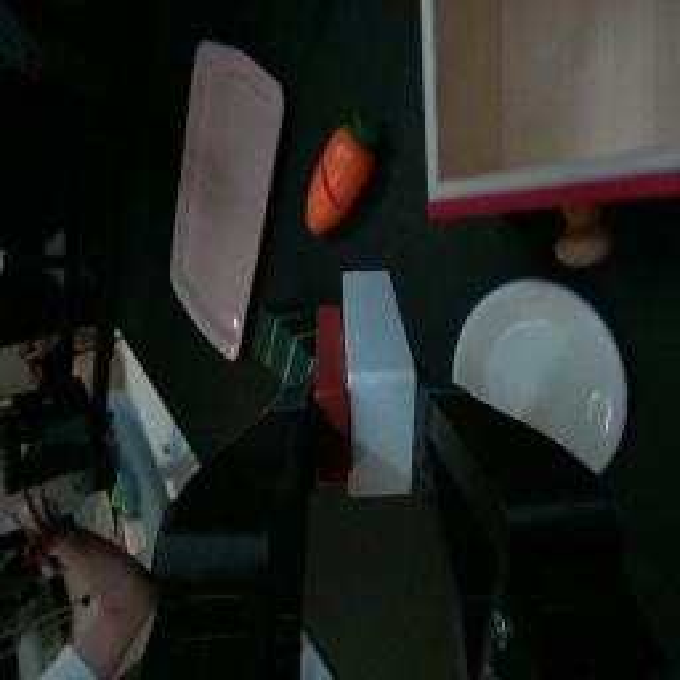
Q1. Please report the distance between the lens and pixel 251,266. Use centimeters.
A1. 43.2

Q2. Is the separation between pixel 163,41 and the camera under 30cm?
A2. No

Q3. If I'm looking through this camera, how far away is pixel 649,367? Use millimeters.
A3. 222

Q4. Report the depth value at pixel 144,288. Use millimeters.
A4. 616

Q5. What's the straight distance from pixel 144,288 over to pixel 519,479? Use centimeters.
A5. 63.4

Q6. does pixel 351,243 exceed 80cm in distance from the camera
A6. No

